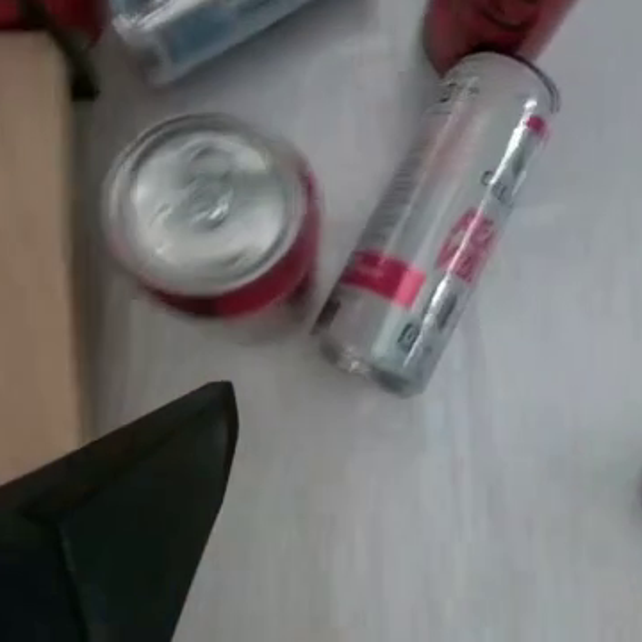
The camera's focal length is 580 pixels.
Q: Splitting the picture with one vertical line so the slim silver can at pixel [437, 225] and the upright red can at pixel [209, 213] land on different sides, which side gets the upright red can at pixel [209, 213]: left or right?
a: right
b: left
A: b
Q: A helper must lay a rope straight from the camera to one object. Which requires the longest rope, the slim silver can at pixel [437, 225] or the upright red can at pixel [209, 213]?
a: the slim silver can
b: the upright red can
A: a
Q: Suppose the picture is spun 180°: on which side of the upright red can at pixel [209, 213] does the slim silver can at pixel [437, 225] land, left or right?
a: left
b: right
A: a
